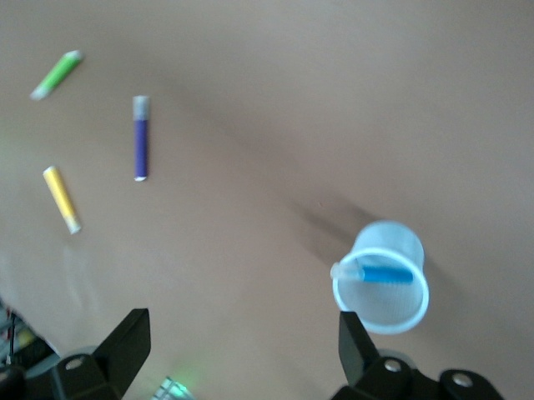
the blue marker at (139, 100) forward distance from tips along the gripper's pointing direction - 34.2 centimetres
Camera frame vertical offset sign from the tool axis for the blue marker at (139, 100) - up
the blue marker at (139, 100) offset from gripper (L/R) - left by 18.0 centimetres
